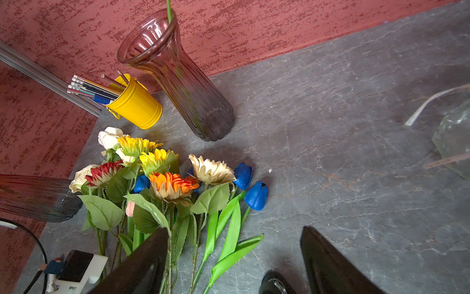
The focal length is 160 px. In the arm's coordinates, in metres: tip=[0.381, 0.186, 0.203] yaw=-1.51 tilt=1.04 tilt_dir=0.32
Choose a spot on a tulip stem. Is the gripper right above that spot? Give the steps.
Tulip stem: pixel (248, 208)
Going straight down, the gripper lands at: (282, 243)
Gap right in the image ≈ -0.046 m
Gap up in the image ≈ 0.047 m
Image right, in the arm's axes = (cos(yaw), sin(yaw)) = (cos(-1.51), sin(-1.51)) = (0.061, -0.998)
Image up, in the arm's axes = (-sin(yaw), cos(yaw)) = (0.998, 0.061)
Move = gap right × image right + gap up × image up = -0.046 × (0.061, -0.998) + 0.047 × (0.998, 0.061) = (0.044, 0.049) m
Target = tip + move = (0.381, 0.186) + (0.044, 0.049) = (0.425, 0.235) m
Length of the move = √(0.044² + 0.049²) = 0.066 m
Lined up (within 0.02 m)? 0.066 ≥ 0.02, so no
